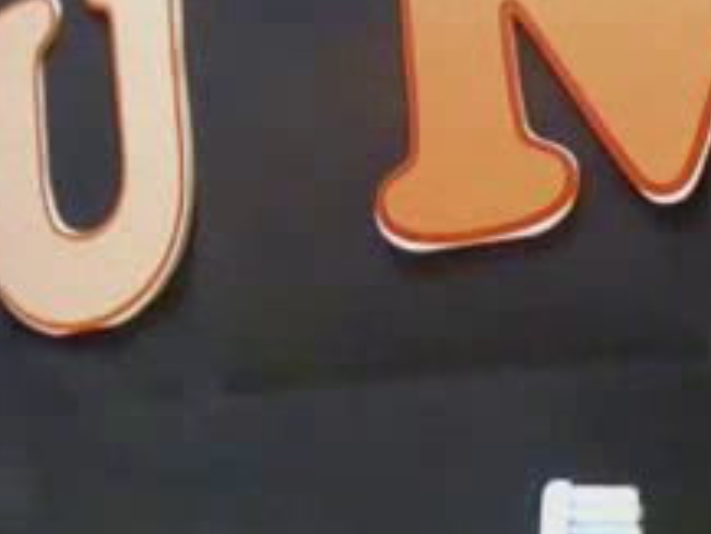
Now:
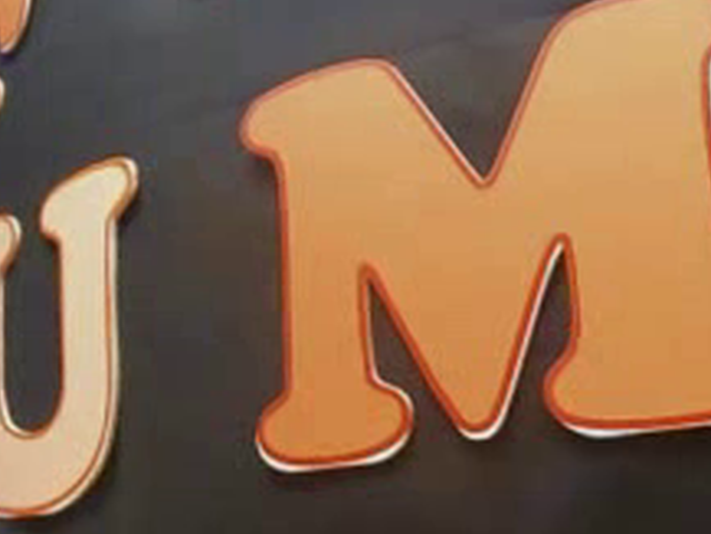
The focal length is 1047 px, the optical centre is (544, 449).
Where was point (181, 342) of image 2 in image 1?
[271, 110]
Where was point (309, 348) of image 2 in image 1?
[439, 103]
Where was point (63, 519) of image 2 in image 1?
[132, 329]
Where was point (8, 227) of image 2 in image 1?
[45, 5]
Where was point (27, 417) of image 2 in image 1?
[81, 215]
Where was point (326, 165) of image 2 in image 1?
out of view
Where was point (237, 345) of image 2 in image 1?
[344, 107]
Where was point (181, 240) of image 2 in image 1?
out of view
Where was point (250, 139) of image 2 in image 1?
out of view
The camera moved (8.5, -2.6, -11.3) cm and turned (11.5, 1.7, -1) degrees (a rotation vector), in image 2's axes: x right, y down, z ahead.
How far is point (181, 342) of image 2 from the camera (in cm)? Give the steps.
Same point in image 1: (271, 110)
Lens distortion: too large to triangulate
Depth ~ 73.5 cm
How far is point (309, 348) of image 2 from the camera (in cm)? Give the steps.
Same point in image 1: (439, 103)
Lens distortion: too large to triangulate
Depth ~ 68.1 cm
